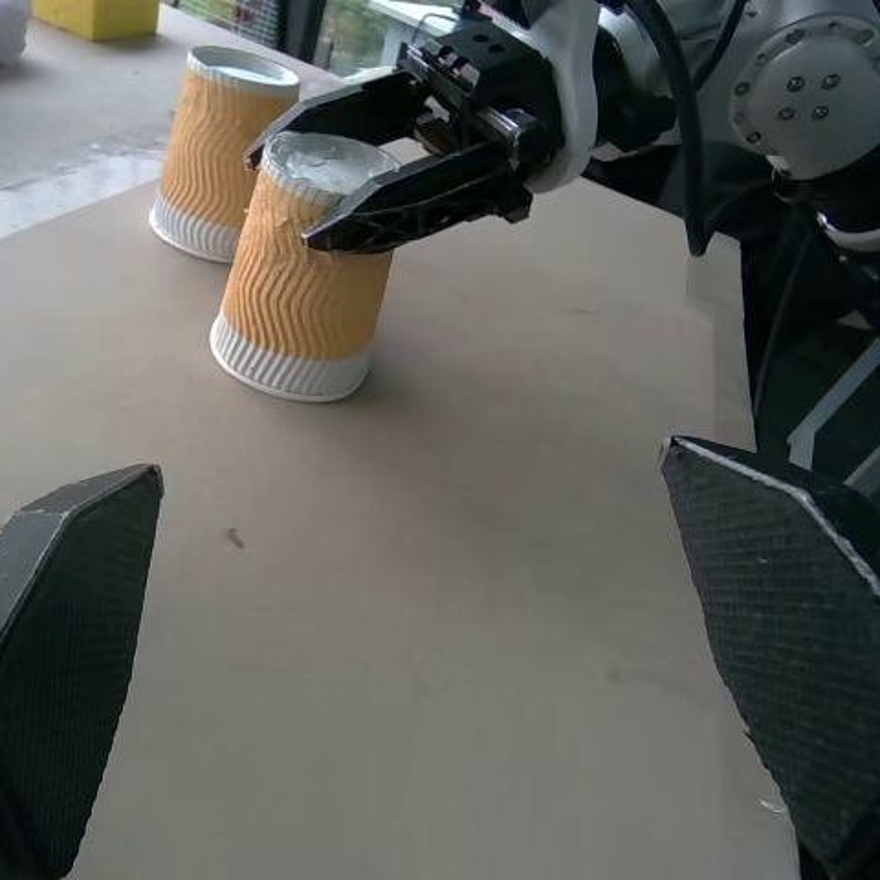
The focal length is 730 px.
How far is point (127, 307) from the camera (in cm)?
30.9
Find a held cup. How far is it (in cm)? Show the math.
Location: (303, 268)
Opposite edges: (277, 396), (342, 139)
Apparent size = sqrt((342 - 277)**2 + (396 - 139)**2) = 265 px
True size ~ 10.2 cm
Depth = focal length * true size / apparent size = 730 * 10.2 / 265 = 28.1 cm
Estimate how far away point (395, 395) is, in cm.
31.2
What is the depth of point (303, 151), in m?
0.264
